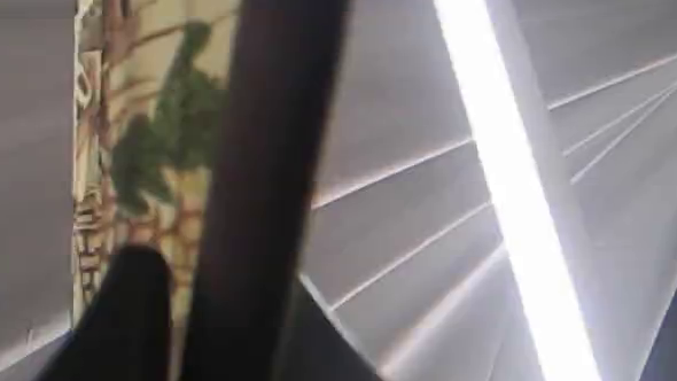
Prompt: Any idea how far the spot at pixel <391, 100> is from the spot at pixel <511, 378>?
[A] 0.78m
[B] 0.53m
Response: [B]

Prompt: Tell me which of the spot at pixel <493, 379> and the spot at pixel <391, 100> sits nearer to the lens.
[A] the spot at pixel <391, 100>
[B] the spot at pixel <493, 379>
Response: [A]

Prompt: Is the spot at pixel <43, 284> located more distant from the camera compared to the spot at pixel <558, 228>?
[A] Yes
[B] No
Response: [A]

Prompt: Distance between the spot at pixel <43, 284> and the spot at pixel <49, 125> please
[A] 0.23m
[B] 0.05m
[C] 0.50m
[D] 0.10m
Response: [A]

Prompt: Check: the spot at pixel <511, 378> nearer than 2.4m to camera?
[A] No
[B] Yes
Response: [B]

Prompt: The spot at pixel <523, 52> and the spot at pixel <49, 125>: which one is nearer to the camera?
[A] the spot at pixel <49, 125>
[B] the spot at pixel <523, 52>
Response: [B]

